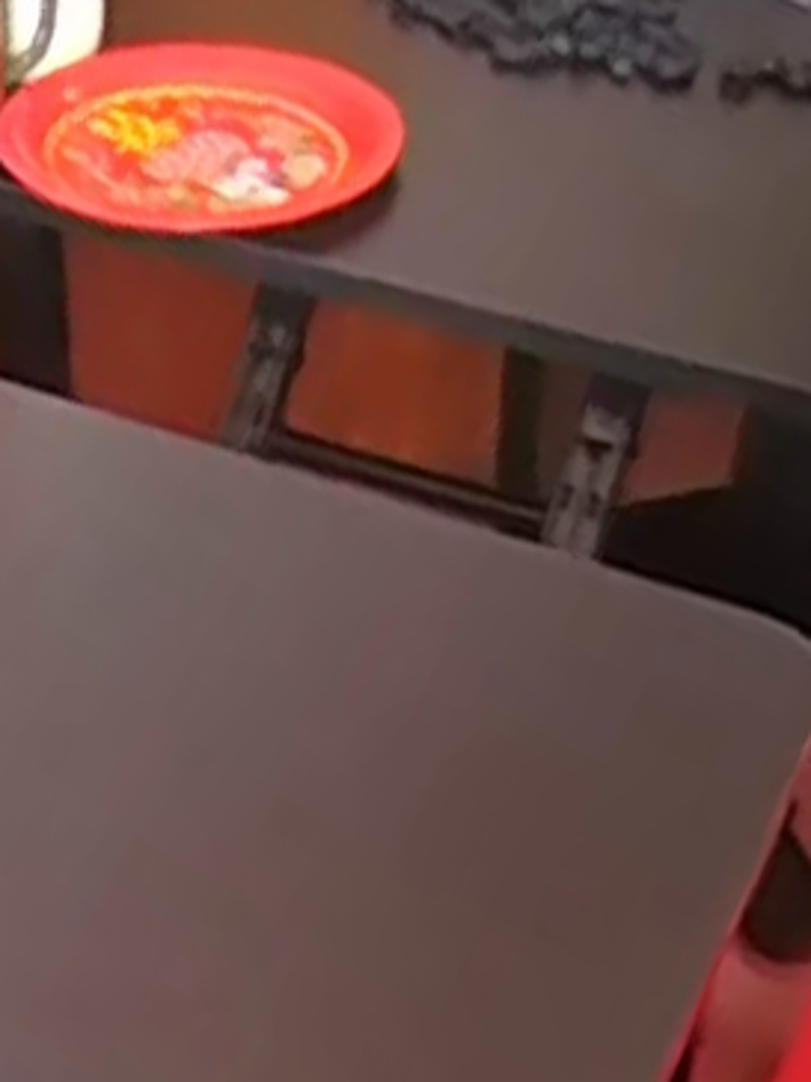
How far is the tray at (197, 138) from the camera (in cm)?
86.8
